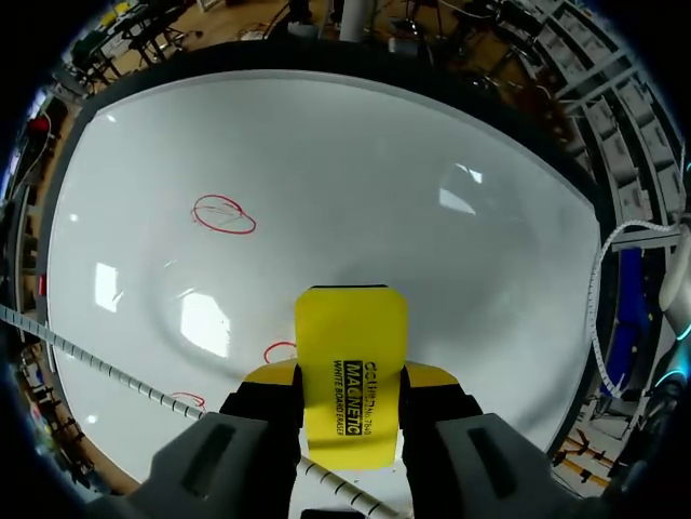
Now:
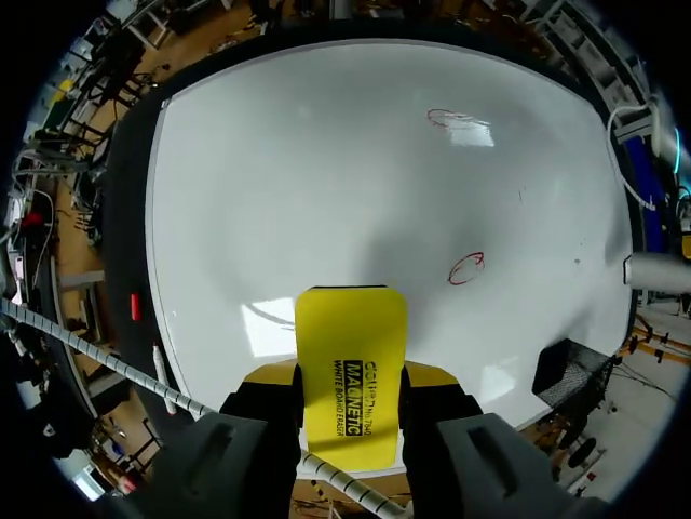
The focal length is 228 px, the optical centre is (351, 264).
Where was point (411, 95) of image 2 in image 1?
[193, 171]
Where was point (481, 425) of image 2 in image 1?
on the gripper
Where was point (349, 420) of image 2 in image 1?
moved
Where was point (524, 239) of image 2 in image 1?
hidden
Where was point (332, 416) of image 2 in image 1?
moved
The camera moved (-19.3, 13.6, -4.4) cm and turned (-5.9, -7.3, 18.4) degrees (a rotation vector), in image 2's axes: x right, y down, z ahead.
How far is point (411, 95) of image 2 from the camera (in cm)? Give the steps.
Same point in image 1: (193, 171)
Lens distortion: too large to triangulate
Estimated depth ≈ 19.2 cm
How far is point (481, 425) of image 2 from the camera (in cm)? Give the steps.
Same point in image 1: it moves with the camera, so can't triangulate
Estimated depth ≈ 4.6 cm
